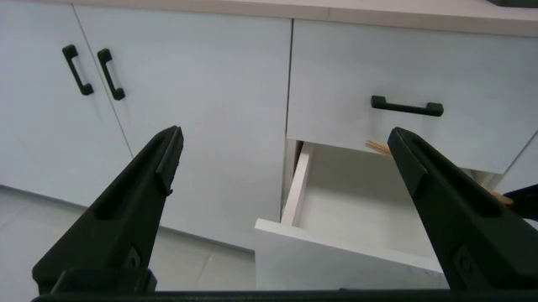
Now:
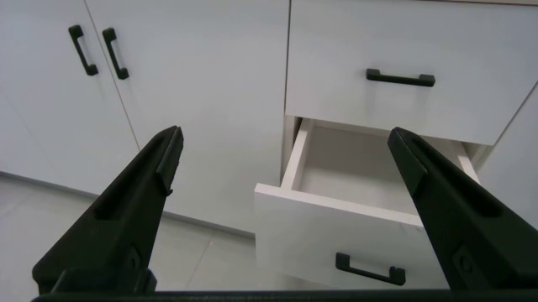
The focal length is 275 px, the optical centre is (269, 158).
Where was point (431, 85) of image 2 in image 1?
[439, 114]
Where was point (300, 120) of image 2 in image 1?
[301, 144]
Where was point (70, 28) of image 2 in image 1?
[64, 48]
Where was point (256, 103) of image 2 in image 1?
[257, 126]
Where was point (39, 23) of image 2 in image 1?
[32, 42]
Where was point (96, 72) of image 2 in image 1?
[91, 92]
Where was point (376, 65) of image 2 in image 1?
[380, 92]
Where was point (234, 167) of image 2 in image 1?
[233, 187]
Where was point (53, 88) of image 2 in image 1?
[48, 105]
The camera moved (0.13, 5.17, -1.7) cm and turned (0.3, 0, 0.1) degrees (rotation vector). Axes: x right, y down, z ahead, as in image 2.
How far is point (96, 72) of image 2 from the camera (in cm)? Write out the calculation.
Match in image 1: (91, 92)
Lens distortion: small
Corrected for the turn = (91, 92) rotated by (-0.3, 0, -0.1) degrees = (91, 94)
Parallax in y = 94 - 72 = 22 px
Pixels from centre = 94 - 158 = -64 px
Depth = (focal length × move down - pixels from centre × move ahead) / parallax = (275 × 5.17 - (-64) × (-1.7)) / 22 = (1421.75 - 108.8) / 22 = 1312.95 / 22 = 59.7 cm
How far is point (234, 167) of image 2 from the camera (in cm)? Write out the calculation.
Match in image 1: (233, 187)
Lens distortion: small
Corrected for the turn = (233, 187) rotated by (-0.3, 0, -0.1) degrees = (233, 189)
Parallax in y = 189 - 167 = 22 px
Pixels from centre = 189 - 158 = 31 px
Depth = (focal length × move down - pixels from centre × move ahead) / parallax = (275 × 5.17 - 31 × (-1.7)) / 22 = (1421.75 - (-52.7)) / 22 = 1474.45 / 22 = 67.0 cm
